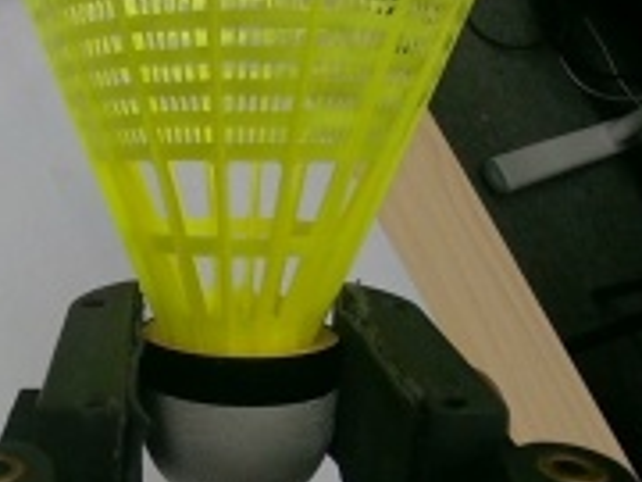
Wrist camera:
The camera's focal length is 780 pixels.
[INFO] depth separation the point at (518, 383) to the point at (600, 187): 1.24 m
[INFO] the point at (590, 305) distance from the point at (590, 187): 0.26 m
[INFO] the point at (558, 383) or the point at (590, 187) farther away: The point at (590, 187)
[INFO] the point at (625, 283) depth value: 1.41 m
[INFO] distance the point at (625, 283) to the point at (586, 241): 0.18 m
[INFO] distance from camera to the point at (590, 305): 1.51 m
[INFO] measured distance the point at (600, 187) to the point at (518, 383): 1.32 m
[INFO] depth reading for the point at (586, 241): 1.57 m
